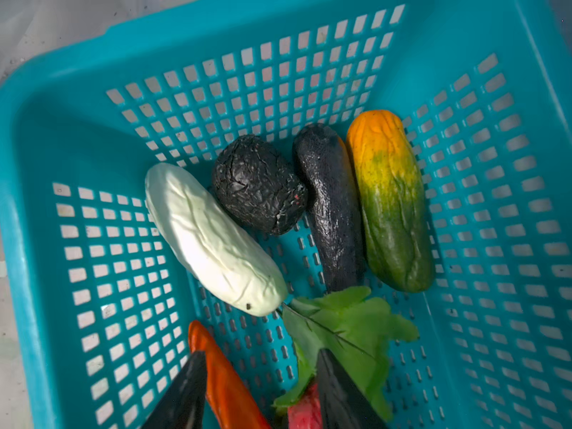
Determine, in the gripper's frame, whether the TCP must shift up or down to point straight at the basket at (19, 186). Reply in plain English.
In the gripper's own frame, pointing straight at the basket at (19, 186) requires the gripper to move up.

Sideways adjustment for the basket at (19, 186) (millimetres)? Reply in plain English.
The sideways correction needed to align the end effector with the basket at (19, 186) is 105 millimetres left.

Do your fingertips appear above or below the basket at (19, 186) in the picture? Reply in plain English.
The fingertips appear below the basket at (19, 186) in the picture.

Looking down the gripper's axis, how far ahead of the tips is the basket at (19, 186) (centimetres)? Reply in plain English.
In the pointing direction, the distance still to close between the jaws and the basket at (19, 186) is 4 centimetres.

